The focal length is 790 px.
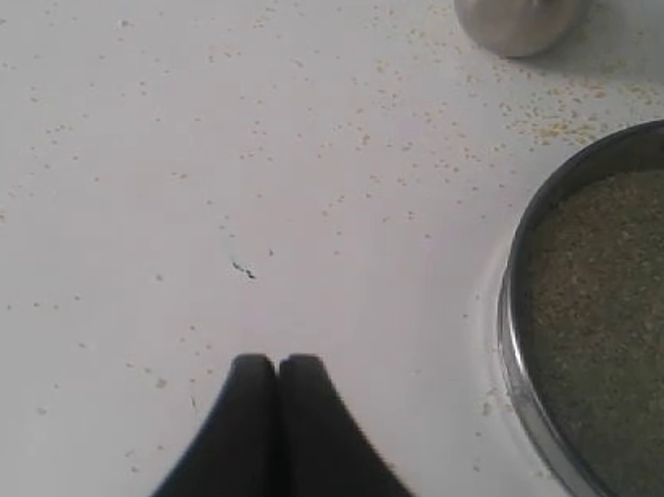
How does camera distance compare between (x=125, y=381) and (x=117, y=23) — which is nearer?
(x=125, y=381)

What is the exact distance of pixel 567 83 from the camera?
1.503 ft

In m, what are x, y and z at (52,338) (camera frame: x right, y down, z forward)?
(-0.135, 0.043, 0.379)

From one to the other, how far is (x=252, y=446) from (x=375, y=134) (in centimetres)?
36.0

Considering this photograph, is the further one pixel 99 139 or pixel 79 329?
pixel 99 139

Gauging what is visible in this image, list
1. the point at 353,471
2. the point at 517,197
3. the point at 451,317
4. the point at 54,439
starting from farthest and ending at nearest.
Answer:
1. the point at 517,197
2. the point at 451,317
3. the point at 54,439
4. the point at 353,471

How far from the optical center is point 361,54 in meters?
0.462

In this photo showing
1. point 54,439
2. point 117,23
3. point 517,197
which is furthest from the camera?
point 117,23

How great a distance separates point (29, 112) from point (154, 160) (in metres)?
0.081

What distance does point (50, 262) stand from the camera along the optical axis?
0.396 m

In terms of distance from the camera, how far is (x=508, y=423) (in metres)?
0.372

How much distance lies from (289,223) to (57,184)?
12.8 cm

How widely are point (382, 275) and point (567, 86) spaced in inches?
6.28

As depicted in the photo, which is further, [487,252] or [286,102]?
[286,102]

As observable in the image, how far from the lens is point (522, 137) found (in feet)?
1.446

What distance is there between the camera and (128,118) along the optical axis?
0.437 meters

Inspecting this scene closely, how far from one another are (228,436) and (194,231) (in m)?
0.323

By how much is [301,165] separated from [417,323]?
106 millimetres

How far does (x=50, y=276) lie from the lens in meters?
0.392

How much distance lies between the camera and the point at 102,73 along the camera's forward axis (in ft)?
1.476

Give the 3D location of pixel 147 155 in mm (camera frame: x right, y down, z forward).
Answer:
(-101, -51, 427)

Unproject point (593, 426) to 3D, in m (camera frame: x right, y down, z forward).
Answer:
(0.114, 0.078, 0.370)

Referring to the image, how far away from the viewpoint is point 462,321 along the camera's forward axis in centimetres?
39.2
